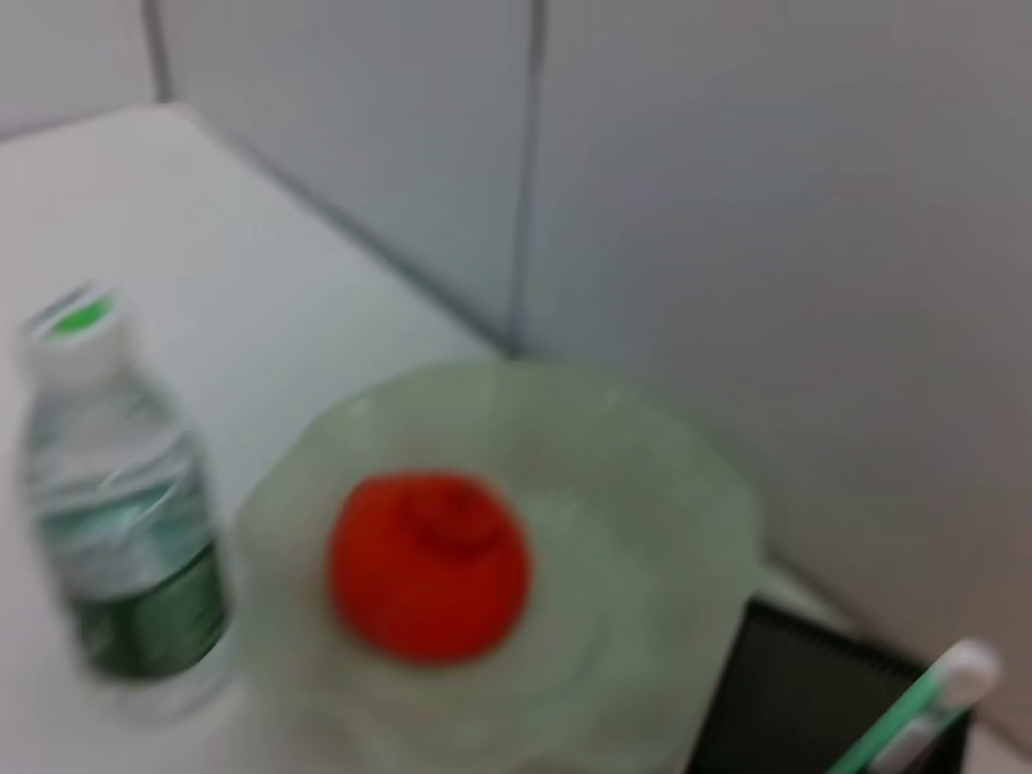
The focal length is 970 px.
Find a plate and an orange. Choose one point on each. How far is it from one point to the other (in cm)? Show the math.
Plate: at (645, 532), depth ≈ 45.3 cm
Orange: at (431, 563), depth ≈ 38.9 cm
Gap in the image plane ≈ 9.3 cm
Depth gap = 45.3 − 38.9 = 6.4 cm
Total distance = √(gap in the image plane² + depth gap²) = √(9.3² + 6.4²) = 11.3 cm
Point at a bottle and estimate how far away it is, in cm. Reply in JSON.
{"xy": [120, 516], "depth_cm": 31.8}
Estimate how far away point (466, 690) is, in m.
0.402
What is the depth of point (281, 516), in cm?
40.7
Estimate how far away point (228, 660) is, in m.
0.397
